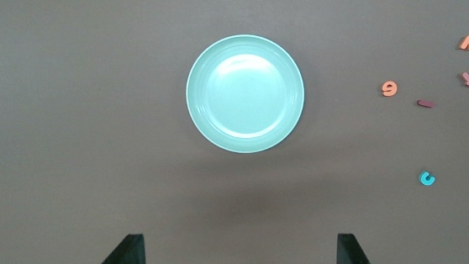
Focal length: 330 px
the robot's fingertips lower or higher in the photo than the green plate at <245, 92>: Lower
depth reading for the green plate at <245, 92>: 56.3 cm
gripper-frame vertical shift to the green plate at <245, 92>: Up 7.0 cm
